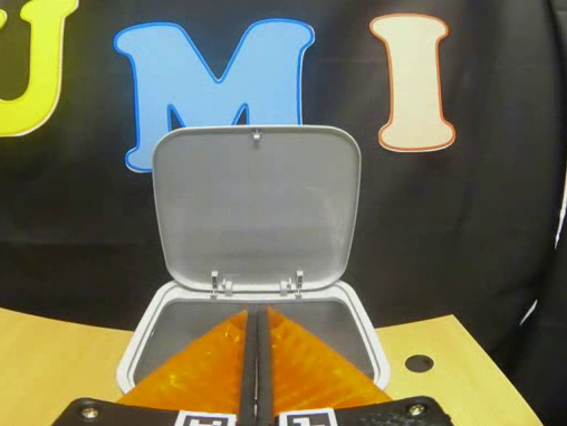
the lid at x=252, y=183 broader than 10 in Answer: No
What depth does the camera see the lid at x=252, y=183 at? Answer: That's 331 mm.
